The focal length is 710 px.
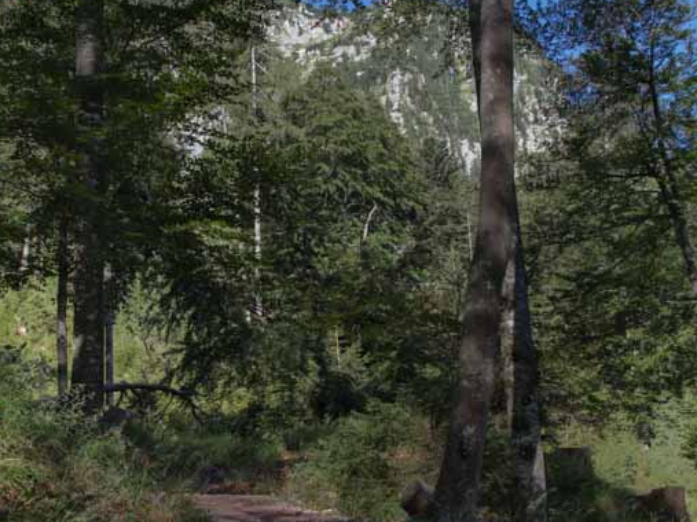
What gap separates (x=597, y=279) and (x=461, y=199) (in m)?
22.2

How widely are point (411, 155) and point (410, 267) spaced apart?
17.3 meters

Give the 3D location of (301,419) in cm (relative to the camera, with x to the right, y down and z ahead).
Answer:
(-108, 349, 1568)

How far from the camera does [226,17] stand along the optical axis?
33.5ft

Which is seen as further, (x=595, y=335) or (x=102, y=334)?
(x=595, y=335)

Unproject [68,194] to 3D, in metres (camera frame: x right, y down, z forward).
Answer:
(-3.55, -0.84, 8.60)

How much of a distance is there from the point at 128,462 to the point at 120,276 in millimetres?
5284

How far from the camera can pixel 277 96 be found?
2993 centimetres

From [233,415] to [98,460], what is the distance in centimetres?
1050

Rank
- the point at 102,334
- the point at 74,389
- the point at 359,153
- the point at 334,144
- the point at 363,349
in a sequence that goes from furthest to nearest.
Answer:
the point at 359,153 → the point at 334,144 → the point at 363,349 → the point at 102,334 → the point at 74,389

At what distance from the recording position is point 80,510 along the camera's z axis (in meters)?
5.00

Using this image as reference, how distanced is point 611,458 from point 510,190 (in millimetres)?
14297

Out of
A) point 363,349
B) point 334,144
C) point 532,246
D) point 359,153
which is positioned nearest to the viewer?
point 363,349

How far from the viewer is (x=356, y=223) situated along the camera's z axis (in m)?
27.1

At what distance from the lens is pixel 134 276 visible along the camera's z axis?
10.9m

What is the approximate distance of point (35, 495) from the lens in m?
5.00

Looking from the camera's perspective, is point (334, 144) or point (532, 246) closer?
point (532, 246)

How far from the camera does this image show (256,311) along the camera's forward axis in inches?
539

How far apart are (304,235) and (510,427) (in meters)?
9.20

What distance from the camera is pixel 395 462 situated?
1218 cm

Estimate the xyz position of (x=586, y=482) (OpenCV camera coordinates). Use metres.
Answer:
(4.71, 4.44, 14.81)

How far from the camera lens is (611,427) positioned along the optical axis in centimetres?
1674
